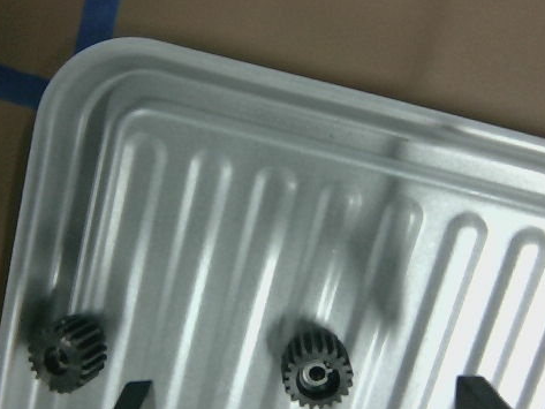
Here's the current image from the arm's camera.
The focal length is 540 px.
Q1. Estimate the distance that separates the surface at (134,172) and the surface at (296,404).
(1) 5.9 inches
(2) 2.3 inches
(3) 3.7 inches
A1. 3

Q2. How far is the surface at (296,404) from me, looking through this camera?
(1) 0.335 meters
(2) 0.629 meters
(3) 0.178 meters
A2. 3

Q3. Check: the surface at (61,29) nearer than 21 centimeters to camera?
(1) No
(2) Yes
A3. 2

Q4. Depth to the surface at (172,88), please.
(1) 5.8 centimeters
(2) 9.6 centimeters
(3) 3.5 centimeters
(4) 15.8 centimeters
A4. 4

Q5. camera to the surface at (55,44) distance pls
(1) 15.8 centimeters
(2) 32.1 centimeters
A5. 1

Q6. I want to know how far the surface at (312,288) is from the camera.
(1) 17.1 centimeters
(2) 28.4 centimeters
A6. 1

